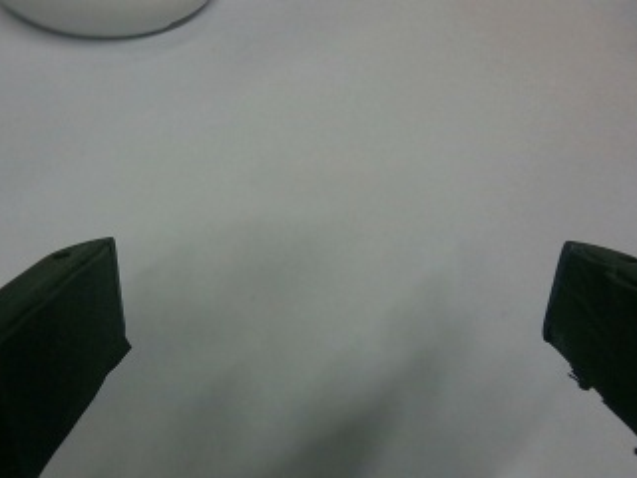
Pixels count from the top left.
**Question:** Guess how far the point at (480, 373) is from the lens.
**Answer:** Around 13.8 centimeters

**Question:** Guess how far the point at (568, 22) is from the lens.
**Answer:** Around 26.4 centimeters

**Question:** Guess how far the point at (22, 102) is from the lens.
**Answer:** Around 16.6 centimeters

